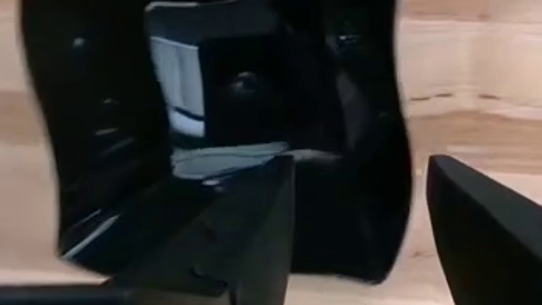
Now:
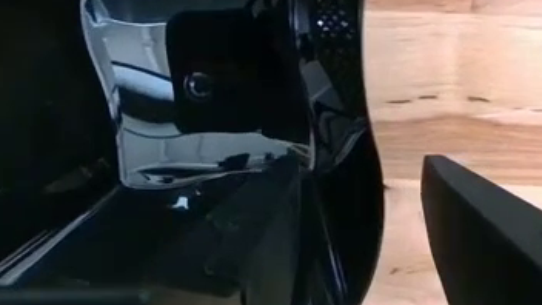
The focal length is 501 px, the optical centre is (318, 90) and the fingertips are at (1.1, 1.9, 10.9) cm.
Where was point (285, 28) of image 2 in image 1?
[320, 36]
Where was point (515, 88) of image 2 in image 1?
[522, 87]
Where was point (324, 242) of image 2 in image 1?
[358, 223]
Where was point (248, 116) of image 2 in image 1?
[286, 113]
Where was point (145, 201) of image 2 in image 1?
[188, 188]
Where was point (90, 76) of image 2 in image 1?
[149, 76]
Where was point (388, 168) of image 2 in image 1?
[414, 158]
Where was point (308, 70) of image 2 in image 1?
[340, 73]
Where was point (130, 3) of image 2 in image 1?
[187, 13]
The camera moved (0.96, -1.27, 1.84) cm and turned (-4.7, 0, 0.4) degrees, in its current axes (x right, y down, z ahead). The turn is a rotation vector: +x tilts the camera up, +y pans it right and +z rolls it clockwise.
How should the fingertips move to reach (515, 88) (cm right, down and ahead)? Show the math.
Same point in image 1: (522, 87)
Lens distortion: small
Without the rotation = (522, 87) rotated by (4.7, 0, -0.4) degrees = (523, 44)
Disparity in y = 44 − 88 = -44 px
Pixels from centre = 44 − 90 = -46 px
Depth = (focal length × move down − pixels from centre × move ahead) / disparity = (501 × (-1.27) − (-46) × 1.84) / (-44) = (-636.27 − (-84.64)) / (-44) = -551.63 / (-44) = 12.5 cm
Right of the camera = (x − centre x) × depth / focal length = (515 − 318) × 12.5 / 501 = 4.9 cm
Down from the camera = (y − centre y) × depth / focal length = (88 − 90) × 12.5 / 501 = 0.0 cm
From the fingertips = (right, down, depth) − fingertips = (4.9, 0.0, 12.5) − (1.1, 1.9, 10.9) = (3.8, -1.9, 1.6) cm
Between the fingers? no
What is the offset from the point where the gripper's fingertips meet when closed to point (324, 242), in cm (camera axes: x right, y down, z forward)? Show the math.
Same point in image 1: (358, 223)
Lens distortion: small
Without the rotation = (358, 223) rotated by (4.7, 0, -0.4) degrees = (358, 180)
Disparity in y = 180 − 242 = -62 px
Pixels from centre = 180 − 90 = 90 px
Depth = (focal length × move down − pixels from centre × move ahead) / disparity = (501 × (-1.27) − 90 × 1.84) / (-62) = (-636.27 − 165.6) / (-62) = -801.87 / (-62) = 12.9 cm
Right of the camera = (x − centre x) × depth / focal length = (324 − 318) × 12.9 / 501 = 0.2 cm
Down from the camera = (y − centre y) × depth / focal length = (242 − 90) × 12.9 / 501 = 3.9 cm
From the fingertips = (right, down, depth) − fingertips = (0.2, 3.9, 12.9) − (1.1, 1.9, 10.9) = (-0.9, 2.0, 2.0) cm
Between the fingers? no
